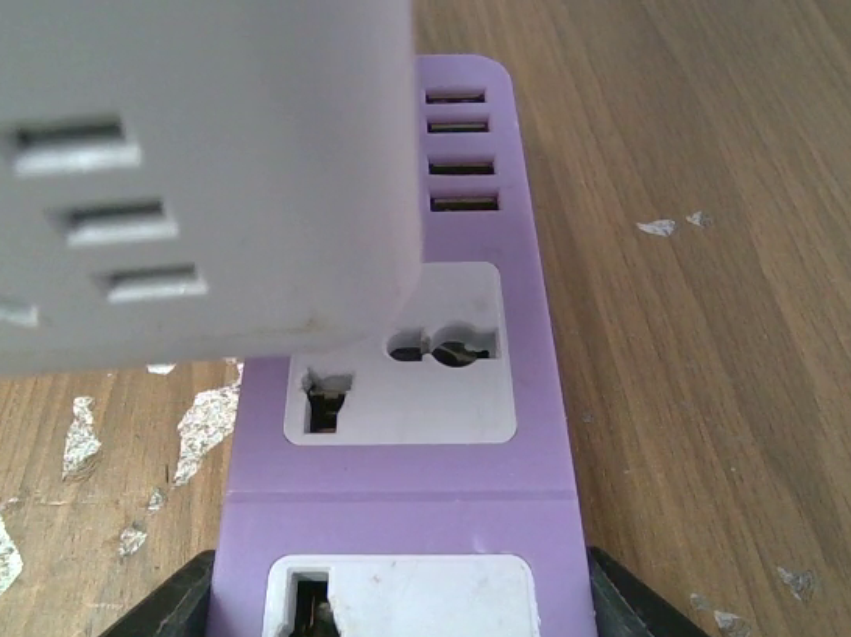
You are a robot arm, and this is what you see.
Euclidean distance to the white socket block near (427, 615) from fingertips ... 0.02m.
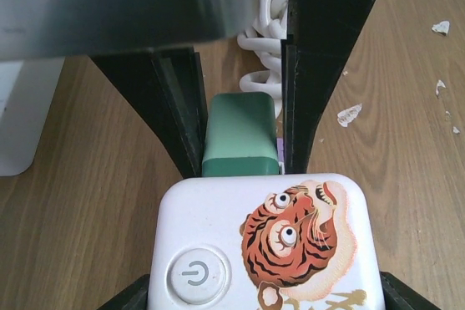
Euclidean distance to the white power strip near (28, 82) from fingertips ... 0.19m.
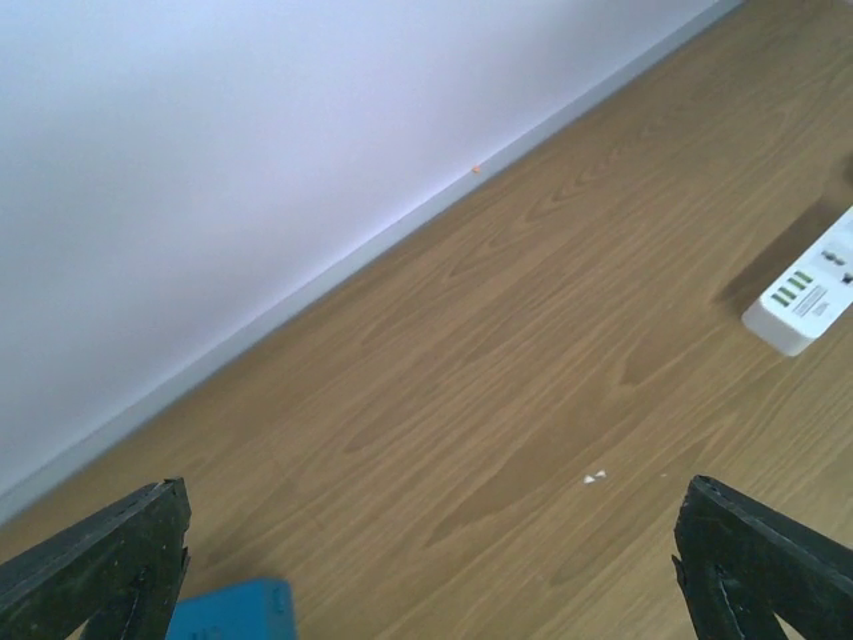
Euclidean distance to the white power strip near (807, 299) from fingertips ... 0.42m.
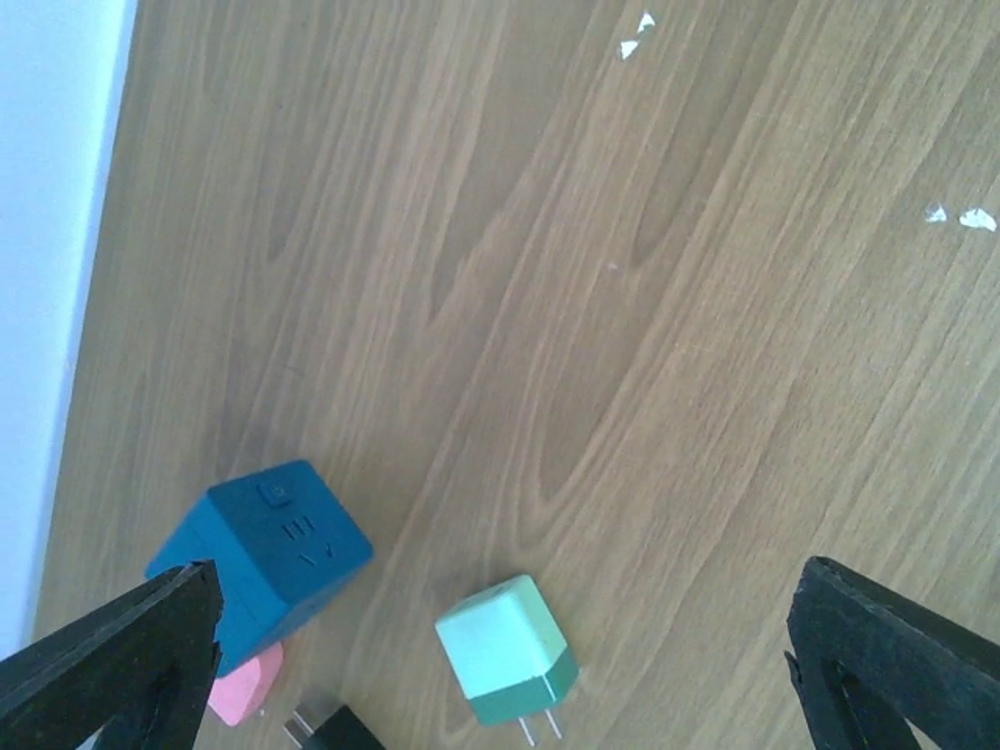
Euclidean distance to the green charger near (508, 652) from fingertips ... 0.15m.
